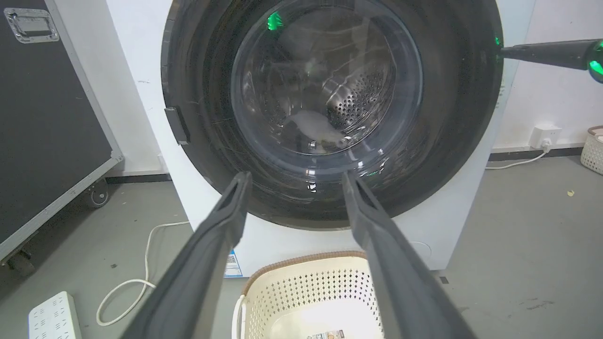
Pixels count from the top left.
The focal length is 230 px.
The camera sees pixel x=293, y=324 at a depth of 20.4 inches.
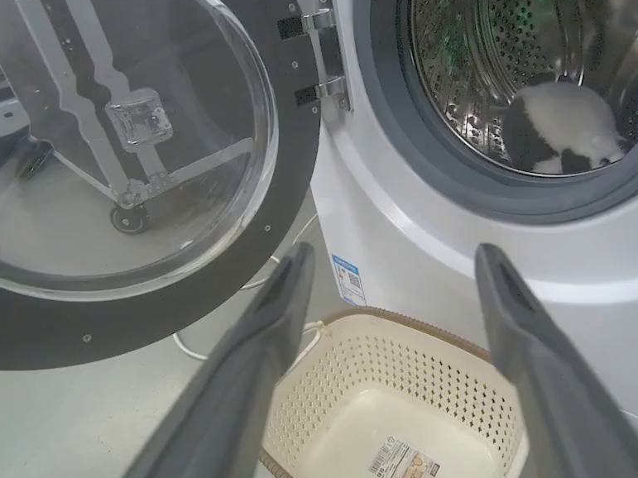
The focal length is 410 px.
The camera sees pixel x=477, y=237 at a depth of 17.3 inches.
